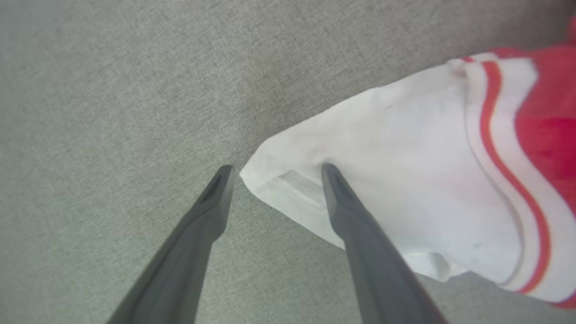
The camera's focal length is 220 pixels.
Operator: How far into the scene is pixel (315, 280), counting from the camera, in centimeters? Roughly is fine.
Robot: 13 cm
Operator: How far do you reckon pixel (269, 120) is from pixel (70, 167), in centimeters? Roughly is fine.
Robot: 13 cm
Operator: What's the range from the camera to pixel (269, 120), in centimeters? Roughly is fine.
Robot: 12 cm
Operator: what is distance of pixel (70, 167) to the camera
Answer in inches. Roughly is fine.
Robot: 5 in
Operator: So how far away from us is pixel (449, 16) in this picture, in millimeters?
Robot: 107 mm
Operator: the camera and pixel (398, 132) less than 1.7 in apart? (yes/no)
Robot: no
